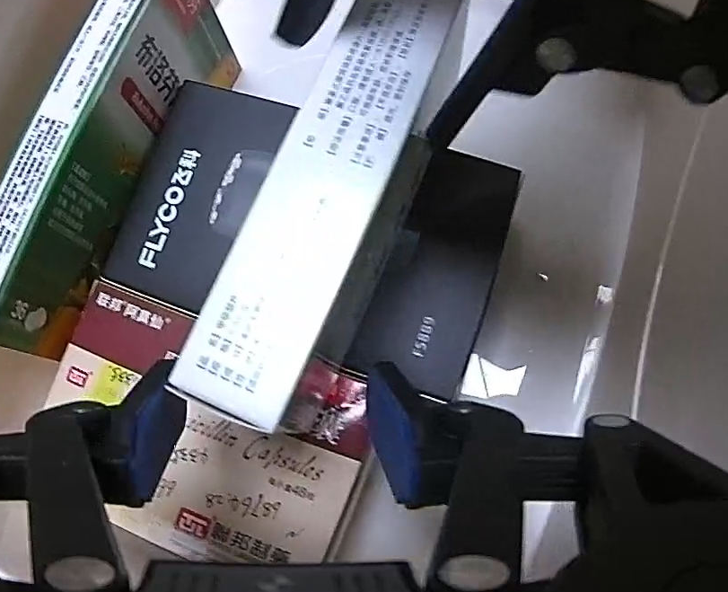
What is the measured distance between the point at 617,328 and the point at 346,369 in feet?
0.332

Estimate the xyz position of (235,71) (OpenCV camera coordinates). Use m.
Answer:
(-0.050, -0.089, 0.253)

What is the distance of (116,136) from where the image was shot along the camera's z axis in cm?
19.1

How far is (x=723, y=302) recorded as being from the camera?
16.9 cm

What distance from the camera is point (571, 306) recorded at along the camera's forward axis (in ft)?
0.757

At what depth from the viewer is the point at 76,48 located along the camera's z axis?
17.8cm

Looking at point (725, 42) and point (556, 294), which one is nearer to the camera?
point (725, 42)

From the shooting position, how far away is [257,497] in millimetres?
184

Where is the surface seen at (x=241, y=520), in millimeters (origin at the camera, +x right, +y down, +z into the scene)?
(-33, 64, 182)

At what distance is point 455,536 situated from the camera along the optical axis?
0.249 feet

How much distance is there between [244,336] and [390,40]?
2.85 inches

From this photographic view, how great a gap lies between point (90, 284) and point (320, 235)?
0.102m

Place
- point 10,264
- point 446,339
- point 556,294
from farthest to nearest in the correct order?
point 556,294 > point 446,339 > point 10,264

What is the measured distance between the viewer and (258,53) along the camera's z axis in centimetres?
26.1

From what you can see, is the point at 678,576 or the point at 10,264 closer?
the point at 678,576

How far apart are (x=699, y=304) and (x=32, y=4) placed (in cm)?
22.1

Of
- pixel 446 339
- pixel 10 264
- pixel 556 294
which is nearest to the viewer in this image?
pixel 10 264

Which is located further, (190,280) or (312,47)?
(312,47)

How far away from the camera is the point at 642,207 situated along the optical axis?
0.234 metres

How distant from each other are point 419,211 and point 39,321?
118 mm

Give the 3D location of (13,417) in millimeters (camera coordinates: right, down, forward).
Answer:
(-112, 42, 195)

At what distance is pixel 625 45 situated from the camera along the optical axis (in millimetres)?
106
